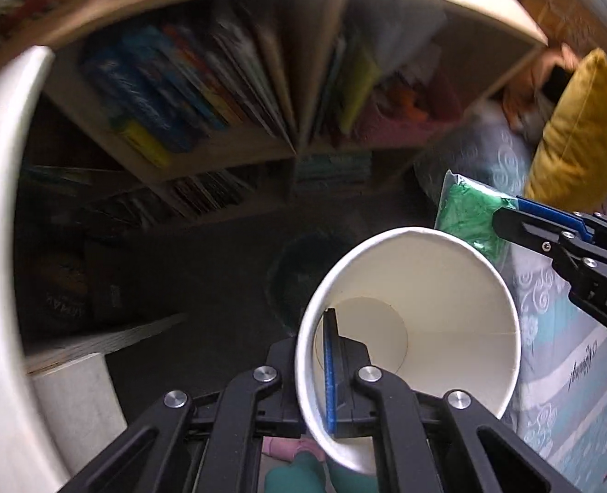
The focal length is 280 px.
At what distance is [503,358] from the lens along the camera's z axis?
107 millimetres

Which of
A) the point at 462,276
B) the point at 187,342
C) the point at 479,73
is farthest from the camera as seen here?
the point at 187,342

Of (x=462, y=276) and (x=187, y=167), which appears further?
(x=187, y=167)

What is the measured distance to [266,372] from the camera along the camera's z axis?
0.267 ft

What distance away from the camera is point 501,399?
0.094 metres

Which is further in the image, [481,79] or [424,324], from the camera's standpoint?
[481,79]

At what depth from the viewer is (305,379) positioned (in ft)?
0.254

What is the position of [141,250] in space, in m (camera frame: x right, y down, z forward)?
(-0.512, 0.009, 0.793)

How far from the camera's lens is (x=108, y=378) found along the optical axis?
0.885ft

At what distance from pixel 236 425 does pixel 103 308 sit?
75.8 cm

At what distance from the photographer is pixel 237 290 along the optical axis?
0.820m

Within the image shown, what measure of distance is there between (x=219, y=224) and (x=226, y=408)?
0.828m

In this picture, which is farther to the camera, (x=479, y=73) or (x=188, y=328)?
(x=188, y=328)

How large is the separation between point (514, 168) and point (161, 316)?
3.349ft

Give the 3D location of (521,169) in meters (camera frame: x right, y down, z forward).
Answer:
(0.472, -0.175, 0.470)

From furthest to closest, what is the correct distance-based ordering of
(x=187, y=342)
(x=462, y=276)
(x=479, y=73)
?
(x=187, y=342)
(x=479, y=73)
(x=462, y=276)

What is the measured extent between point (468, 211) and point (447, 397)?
15.3 cm

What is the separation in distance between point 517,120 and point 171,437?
73.4 cm

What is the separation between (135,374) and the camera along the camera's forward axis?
0.729m

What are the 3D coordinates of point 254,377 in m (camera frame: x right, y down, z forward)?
(-0.015, 0.039, 0.079)

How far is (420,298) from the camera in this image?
0.146 metres

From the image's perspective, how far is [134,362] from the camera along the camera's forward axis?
2.424ft

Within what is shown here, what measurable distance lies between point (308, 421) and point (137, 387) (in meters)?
0.935
